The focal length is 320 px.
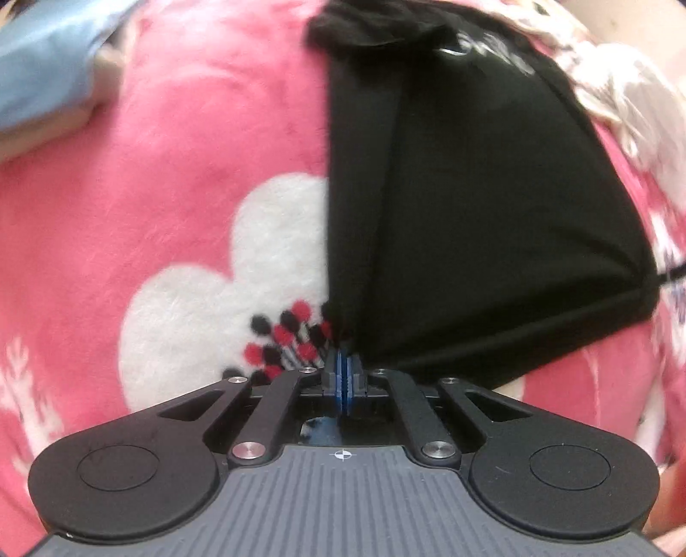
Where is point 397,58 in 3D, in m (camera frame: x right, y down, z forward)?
(0.045, -0.190, 0.224)

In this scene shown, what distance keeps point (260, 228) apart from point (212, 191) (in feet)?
0.115

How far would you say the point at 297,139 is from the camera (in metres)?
0.178

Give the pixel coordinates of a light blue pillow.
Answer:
(43, 64)

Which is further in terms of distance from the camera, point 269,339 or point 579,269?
point 579,269

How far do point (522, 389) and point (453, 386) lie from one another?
110mm

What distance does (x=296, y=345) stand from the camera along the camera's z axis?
14.3cm

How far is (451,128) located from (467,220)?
0.254 ft

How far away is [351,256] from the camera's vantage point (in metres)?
0.158

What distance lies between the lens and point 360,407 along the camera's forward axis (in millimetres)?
100

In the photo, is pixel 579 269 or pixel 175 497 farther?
pixel 579 269

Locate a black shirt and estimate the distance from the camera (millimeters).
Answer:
(472, 193), 190 millimeters

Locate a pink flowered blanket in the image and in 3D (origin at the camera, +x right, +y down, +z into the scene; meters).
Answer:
(193, 150), at (-0.088, -0.074, 0.159)

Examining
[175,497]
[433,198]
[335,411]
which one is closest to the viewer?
[175,497]

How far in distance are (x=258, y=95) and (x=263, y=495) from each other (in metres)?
0.216

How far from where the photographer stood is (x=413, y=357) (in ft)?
0.504

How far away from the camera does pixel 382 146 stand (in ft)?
0.602

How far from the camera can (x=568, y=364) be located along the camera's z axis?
179mm

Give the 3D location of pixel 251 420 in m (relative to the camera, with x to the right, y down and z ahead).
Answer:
(-0.023, 0.035, 0.070)

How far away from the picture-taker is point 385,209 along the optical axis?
0.169 metres
